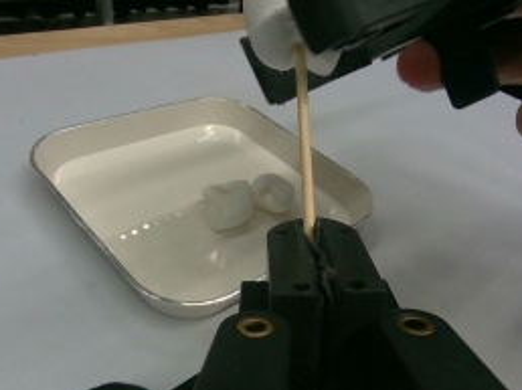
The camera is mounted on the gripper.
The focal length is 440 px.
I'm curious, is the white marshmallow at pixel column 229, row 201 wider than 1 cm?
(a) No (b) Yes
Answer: b
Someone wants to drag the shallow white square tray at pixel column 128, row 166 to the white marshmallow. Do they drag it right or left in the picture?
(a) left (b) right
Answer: b
